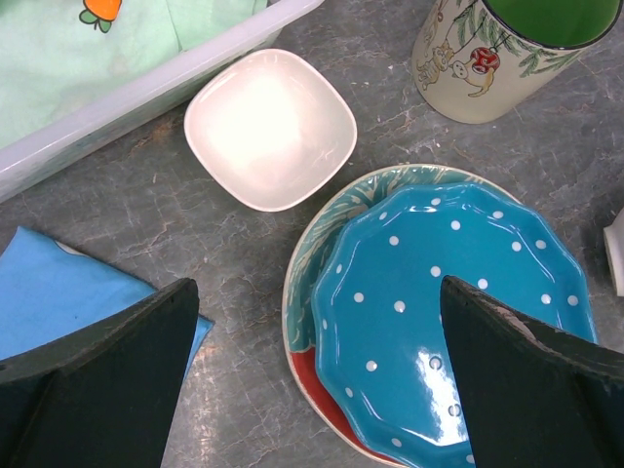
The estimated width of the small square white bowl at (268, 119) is ten centimetres.
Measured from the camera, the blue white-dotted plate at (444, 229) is thirty-one centimetres away.
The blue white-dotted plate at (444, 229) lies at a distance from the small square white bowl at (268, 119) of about fifteen centimetres.
